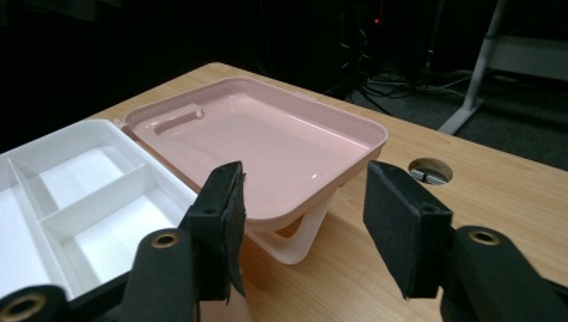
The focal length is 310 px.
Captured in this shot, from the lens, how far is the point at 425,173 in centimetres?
37.2

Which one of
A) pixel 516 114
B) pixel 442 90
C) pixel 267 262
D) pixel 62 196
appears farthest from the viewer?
pixel 442 90

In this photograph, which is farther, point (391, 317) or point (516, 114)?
point (516, 114)

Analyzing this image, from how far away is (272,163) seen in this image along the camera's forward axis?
27.2 cm

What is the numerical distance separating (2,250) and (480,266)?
27.0 cm

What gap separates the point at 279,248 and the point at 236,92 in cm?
21.0

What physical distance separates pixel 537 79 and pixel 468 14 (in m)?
0.502

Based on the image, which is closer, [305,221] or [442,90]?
[305,221]

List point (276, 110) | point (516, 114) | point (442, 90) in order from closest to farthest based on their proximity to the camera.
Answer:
1. point (276, 110)
2. point (516, 114)
3. point (442, 90)

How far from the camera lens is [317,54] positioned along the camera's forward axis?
1677mm

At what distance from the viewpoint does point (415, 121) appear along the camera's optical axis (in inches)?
61.66

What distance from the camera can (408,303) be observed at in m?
0.254

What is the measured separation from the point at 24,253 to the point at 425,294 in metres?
0.240

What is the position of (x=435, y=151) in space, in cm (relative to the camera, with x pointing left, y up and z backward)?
(-19.7, 1.3, -40.0)

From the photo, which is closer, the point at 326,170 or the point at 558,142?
the point at 326,170

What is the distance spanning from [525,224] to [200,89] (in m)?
0.368

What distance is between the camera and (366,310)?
0.828ft

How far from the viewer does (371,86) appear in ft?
6.179

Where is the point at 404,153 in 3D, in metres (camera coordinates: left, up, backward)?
(-0.157, 0.009, -0.402)

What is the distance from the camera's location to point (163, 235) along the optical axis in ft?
0.220

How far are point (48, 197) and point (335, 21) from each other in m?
1.613

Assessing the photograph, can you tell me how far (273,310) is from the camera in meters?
0.259

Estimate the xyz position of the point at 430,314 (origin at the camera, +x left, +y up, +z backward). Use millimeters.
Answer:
(-118, -123, -245)
